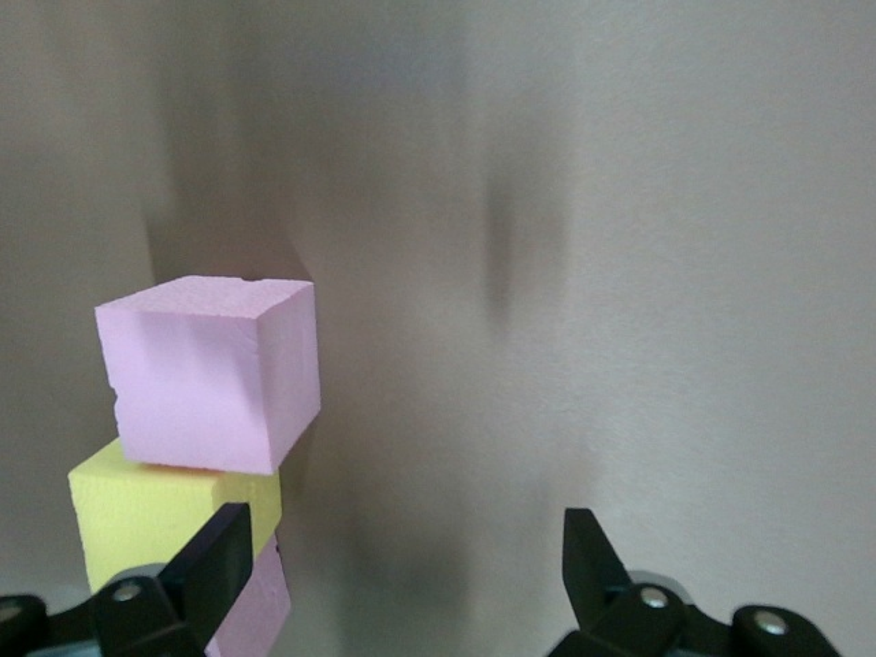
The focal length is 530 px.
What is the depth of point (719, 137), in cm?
19.6
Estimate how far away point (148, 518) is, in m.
0.203
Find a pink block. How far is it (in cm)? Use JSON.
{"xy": [211, 356], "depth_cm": 18.0}
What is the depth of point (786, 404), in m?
0.224
